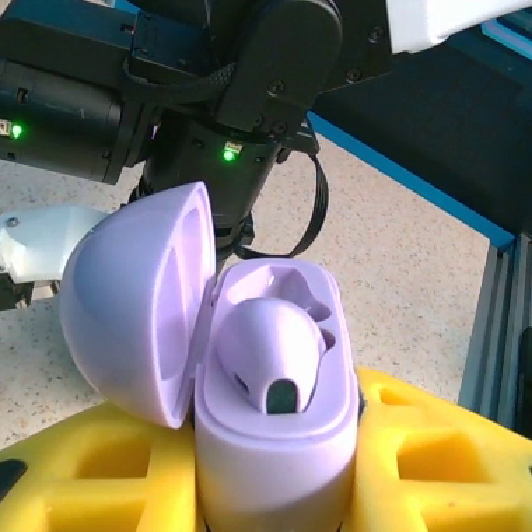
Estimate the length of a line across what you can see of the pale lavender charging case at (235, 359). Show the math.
True span ≈ 4.6 cm
Edge pixels: (115, 214), (349, 497)
Apparent span = √((349 − 115)² + (497 − 214)²) = 367 px
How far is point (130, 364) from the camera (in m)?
0.062
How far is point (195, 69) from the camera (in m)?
0.214
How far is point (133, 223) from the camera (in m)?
0.073
